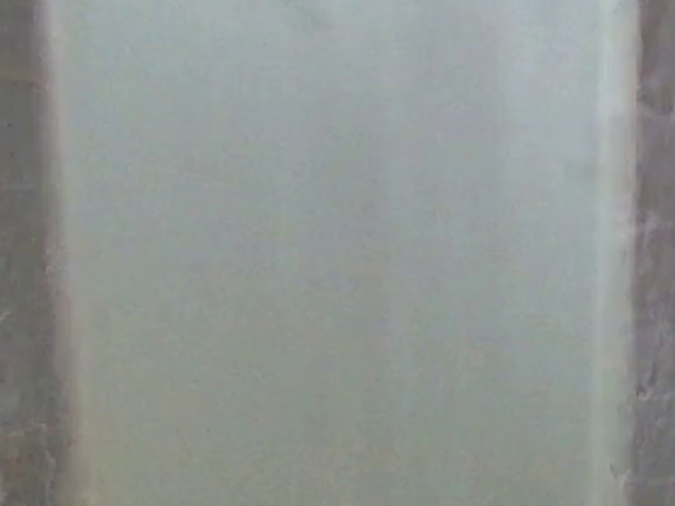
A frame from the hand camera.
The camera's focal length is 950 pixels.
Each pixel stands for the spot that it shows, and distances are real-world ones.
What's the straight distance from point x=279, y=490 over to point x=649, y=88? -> 11.9 cm.
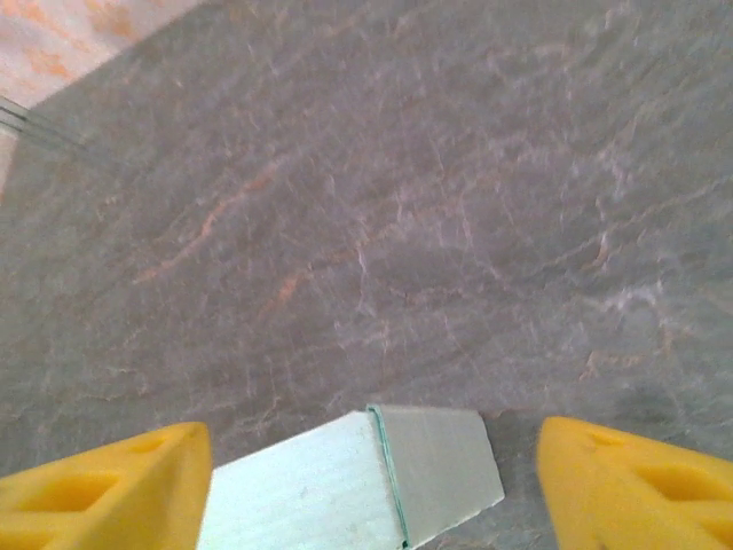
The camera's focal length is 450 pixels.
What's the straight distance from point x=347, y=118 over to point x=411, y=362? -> 18.2 cm.
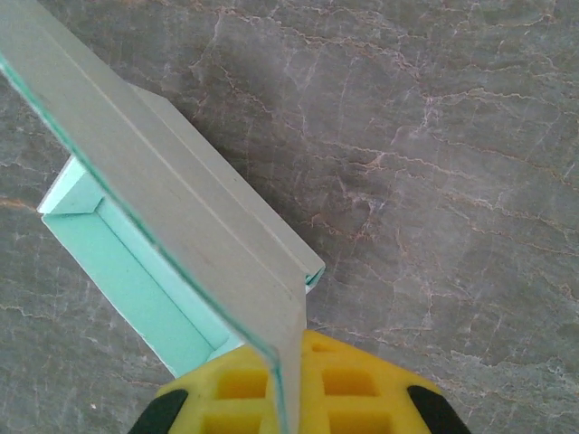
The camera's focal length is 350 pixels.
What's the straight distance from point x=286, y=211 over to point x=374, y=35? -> 12.4 cm.
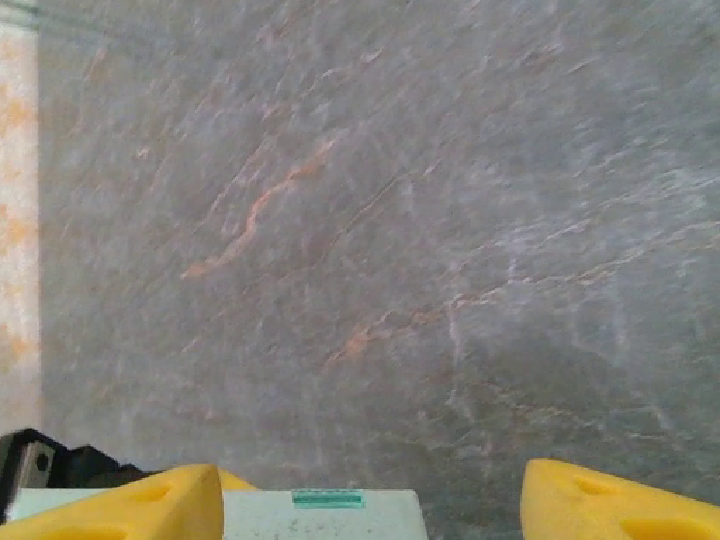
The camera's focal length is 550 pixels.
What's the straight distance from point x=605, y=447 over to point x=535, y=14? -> 16.1 cm.
